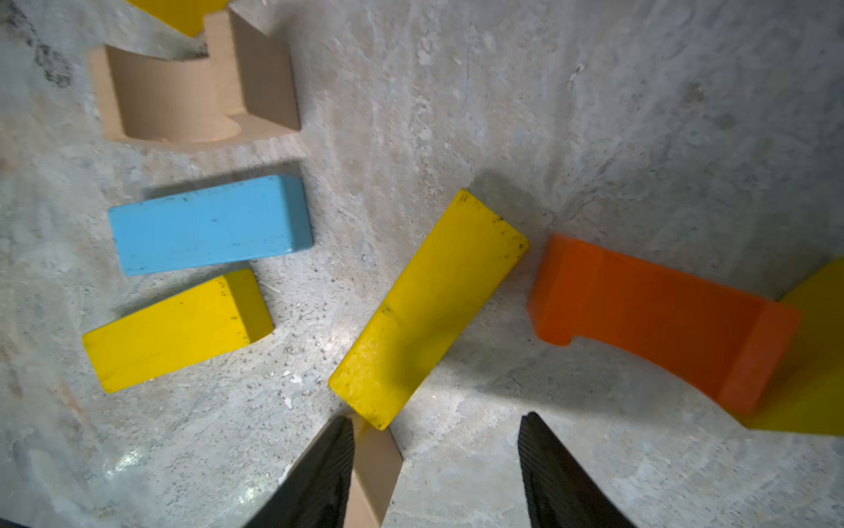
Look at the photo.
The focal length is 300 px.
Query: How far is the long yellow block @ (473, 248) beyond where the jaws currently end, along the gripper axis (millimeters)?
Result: 30 millimeters
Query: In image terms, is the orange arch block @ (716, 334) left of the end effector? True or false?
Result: false
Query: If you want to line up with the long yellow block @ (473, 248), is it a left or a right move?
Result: right
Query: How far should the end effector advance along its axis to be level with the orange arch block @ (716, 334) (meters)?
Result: 0.006 meters
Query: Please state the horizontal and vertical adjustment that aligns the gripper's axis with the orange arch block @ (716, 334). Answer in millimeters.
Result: right by 83 millimeters and up by 32 millimeters
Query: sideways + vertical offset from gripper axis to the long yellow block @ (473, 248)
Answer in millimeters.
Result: right by 15 millimeters and up by 47 millimeters
